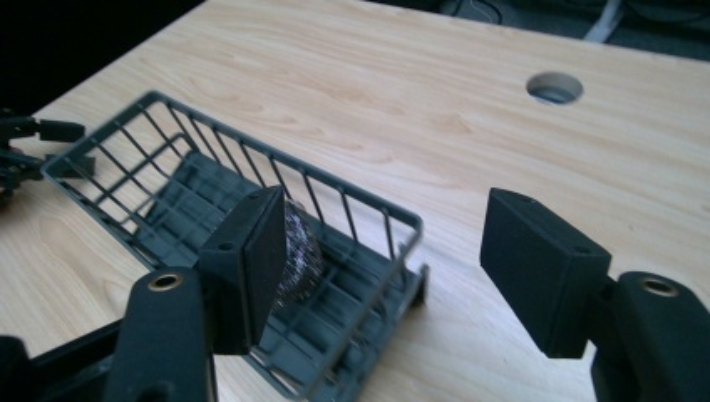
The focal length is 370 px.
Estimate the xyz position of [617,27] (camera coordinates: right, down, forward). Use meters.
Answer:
(1.004, -0.662, 1.380)

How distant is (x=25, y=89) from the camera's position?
0.658m

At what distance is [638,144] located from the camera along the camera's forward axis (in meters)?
0.292

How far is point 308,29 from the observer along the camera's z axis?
483 millimetres

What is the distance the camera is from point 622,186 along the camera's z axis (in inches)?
10.70

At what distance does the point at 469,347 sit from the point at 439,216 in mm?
98

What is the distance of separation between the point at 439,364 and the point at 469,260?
2.91 inches

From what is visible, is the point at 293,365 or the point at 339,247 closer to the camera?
the point at 293,365

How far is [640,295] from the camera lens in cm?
6.3

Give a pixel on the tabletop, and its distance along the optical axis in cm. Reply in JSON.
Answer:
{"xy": [402, 109], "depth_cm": 36.1}

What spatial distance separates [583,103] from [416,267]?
8.81 inches

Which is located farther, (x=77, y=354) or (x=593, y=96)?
(x=593, y=96)

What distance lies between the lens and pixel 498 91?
355mm

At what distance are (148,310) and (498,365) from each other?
21.2 centimetres

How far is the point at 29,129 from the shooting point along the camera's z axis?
378 mm

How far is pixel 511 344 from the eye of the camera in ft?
0.725

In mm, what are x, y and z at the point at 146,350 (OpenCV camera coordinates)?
(-30, 22, 52)
